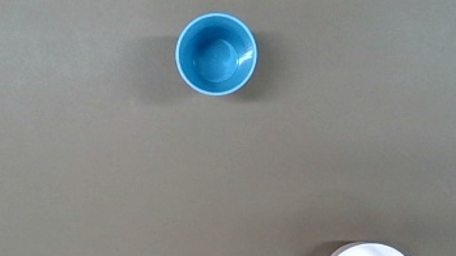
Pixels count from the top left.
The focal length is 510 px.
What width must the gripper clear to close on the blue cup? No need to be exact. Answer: 9 cm.
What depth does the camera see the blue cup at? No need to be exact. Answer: 61 cm.
